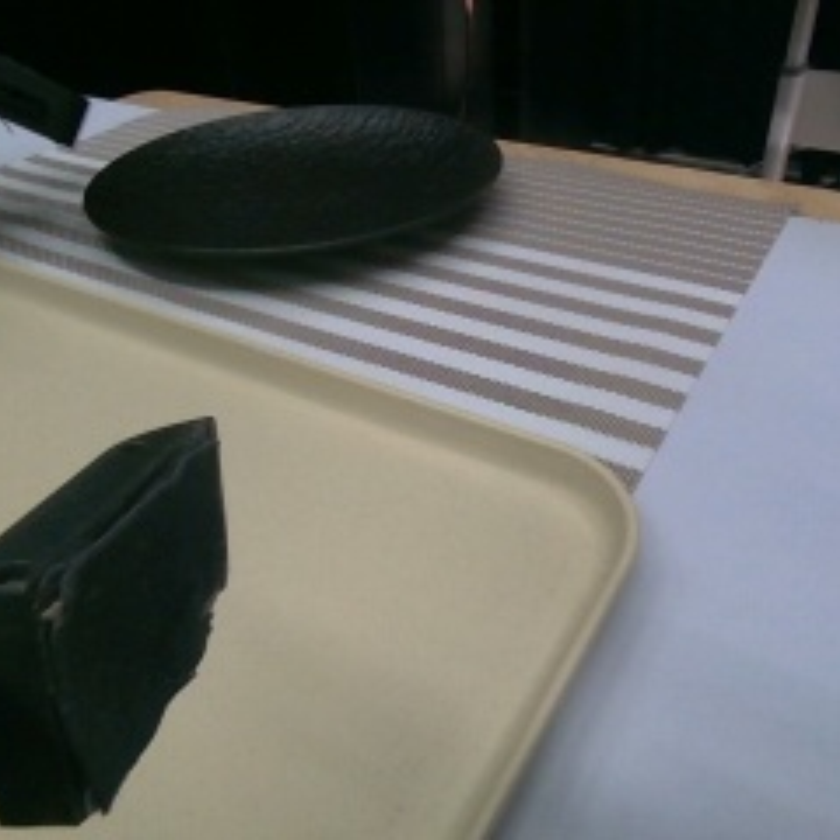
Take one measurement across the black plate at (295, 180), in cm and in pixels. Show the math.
True span ≈ 20.4 cm
Edge pixels: (84, 201), (499, 160)
Span in the image = √((499 − 84)² + (201 − 160)²) = 417 px
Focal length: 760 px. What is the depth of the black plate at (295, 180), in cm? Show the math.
Distance from the camera = focal length × true span ÷ span in the image = 760 × 20.4 ÷ 417 = 37.2 cm
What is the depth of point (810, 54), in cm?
150.4
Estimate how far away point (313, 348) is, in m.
0.293
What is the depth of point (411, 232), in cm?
37.2
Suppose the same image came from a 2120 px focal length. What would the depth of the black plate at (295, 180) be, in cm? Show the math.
Distance from the camera = focal length × true span ÷ span in the image = 2120 × 20.4 ÷ 417 = 103.7 cm
